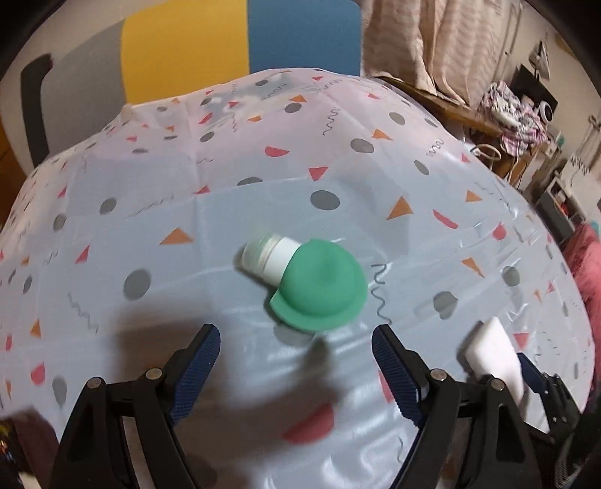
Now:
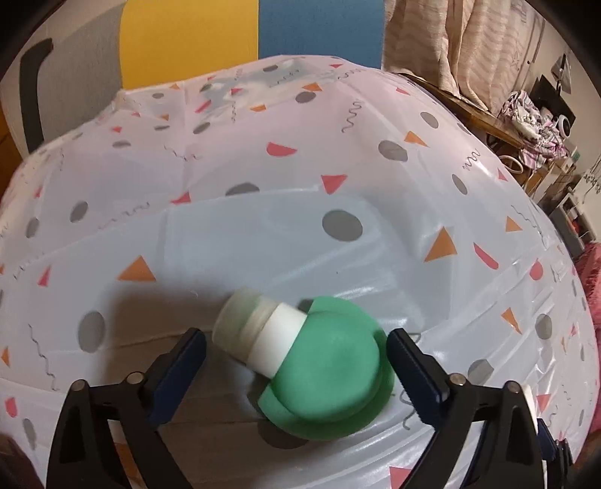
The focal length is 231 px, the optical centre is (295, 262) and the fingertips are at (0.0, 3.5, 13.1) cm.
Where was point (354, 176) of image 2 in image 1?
[332, 166]
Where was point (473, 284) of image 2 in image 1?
[431, 236]
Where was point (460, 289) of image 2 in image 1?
[418, 238]
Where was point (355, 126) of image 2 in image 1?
[333, 129]
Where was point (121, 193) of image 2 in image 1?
[147, 190]
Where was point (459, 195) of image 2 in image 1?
[421, 175]
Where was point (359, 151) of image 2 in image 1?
[336, 148]
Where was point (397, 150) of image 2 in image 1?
[366, 145]
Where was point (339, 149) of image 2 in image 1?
[321, 148]
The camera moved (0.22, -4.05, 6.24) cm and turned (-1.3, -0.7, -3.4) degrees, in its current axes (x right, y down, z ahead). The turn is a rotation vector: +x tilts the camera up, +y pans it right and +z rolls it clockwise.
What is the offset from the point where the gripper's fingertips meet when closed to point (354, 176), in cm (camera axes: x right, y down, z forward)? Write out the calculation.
In image 1: (332, 166)
Lens distortion: too large to triangulate
Estimated depth ≈ 19.3 cm
Right of the camera ≈ 5.3 cm
Down from the camera ≈ -7.7 cm
From the fingertips = (right, down, depth) − fingertips = (5.3, -7.7, 19.3) − (0.0, 3.5, 13.1) = (5.3, -11.2, 6.2) cm
Between the fingers? no
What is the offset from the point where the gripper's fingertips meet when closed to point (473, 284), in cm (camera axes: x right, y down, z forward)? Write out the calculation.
In image 1: (431, 236)
Lens distortion: too large to triangulate
Estimated depth ≈ 14.6 cm
Right of the camera ≈ 14.4 cm
Down from the camera ≈ 1.7 cm
From the fingertips = (right, down, depth) − fingertips = (14.4, 1.7, 14.6) − (0.0, 3.5, 13.1) = (14.4, -1.8, 1.5) cm
Between the fingers? no
